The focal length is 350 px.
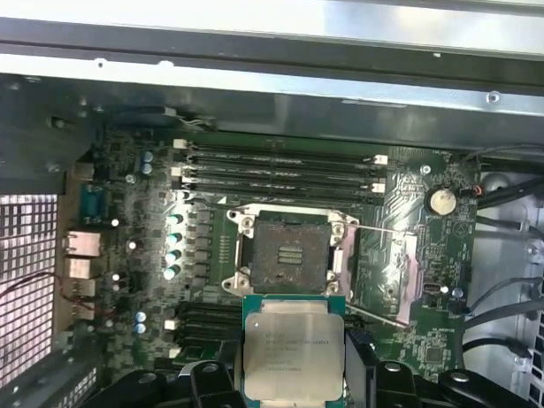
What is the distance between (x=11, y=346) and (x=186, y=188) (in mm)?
144

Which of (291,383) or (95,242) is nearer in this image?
(291,383)

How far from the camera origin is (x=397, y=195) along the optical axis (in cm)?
27.4

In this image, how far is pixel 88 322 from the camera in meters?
0.271

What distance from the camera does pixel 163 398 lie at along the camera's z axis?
3.94 inches

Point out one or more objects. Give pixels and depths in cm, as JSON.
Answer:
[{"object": "cpu", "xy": [292, 355], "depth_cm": 15.0}]

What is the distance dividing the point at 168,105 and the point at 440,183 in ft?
0.684

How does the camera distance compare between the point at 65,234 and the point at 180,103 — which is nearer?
the point at 180,103

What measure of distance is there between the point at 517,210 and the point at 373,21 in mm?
197

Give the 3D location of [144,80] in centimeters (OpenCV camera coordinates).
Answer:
(-4.5, -4.3, 12.4)

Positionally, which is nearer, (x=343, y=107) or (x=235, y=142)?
(x=343, y=107)

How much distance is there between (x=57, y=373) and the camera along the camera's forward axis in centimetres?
23.9

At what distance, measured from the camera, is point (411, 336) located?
27.8 cm

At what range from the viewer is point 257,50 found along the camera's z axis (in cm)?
12.2

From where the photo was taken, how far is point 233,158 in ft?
0.895

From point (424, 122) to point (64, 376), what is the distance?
0.284 metres

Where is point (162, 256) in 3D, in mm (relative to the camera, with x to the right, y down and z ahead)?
(-87, 41, 277)

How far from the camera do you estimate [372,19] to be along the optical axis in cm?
28.7
